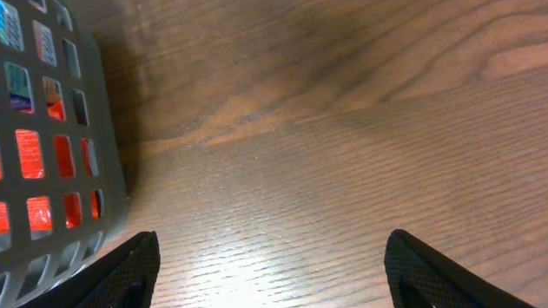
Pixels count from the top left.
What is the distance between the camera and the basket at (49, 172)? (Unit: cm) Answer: 15 cm
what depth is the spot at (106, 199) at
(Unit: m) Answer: 0.20 m
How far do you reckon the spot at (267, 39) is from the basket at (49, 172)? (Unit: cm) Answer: 18 cm
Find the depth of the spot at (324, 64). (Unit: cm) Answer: 22 cm
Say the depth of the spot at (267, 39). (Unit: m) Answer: 0.23 m
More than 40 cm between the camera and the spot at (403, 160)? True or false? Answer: false
